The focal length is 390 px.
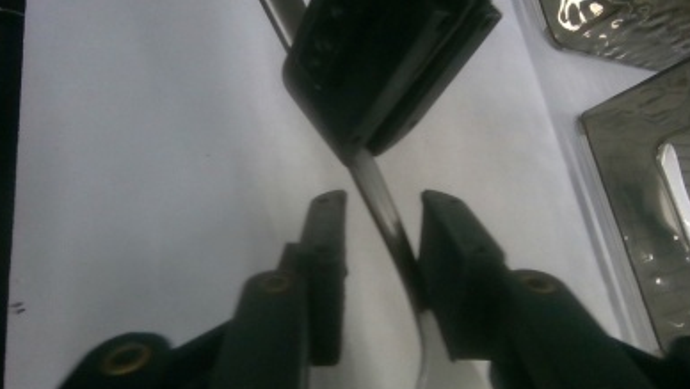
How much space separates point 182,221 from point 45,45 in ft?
0.220

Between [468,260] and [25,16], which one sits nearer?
[468,260]

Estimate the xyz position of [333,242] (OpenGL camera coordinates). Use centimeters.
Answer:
(-0.2, -1.0, -7.8)

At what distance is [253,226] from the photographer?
0.128 metres

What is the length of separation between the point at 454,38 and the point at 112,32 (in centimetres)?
11.5

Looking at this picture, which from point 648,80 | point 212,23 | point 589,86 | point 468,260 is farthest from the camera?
point 589,86

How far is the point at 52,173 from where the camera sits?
10.8 centimetres

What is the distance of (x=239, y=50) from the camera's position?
5.73 inches

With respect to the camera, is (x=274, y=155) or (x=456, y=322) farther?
(x=274, y=155)

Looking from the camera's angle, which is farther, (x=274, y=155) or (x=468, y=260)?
(x=274, y=155)

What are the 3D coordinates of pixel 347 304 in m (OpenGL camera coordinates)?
(0.001, -0.038, -0.134)

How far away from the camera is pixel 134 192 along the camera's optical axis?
0.380ft

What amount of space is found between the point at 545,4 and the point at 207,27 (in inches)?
8.35

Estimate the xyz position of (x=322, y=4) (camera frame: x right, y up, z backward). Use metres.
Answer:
(-0.004, 0.034, -0.069)

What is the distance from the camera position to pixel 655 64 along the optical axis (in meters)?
0.281

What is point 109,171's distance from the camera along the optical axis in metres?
0.115

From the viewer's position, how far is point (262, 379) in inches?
1.93

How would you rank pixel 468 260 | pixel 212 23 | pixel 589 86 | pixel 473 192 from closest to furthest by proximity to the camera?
pixel 468 260 → pixel 212 23 → pixel 473 192 → pixel 589 86

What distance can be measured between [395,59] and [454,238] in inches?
1.44

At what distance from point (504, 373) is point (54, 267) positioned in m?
0.111

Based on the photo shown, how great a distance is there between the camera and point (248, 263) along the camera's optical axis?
12.4cm

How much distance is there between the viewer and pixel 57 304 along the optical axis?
100 mm

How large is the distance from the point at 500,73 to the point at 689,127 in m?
0.090
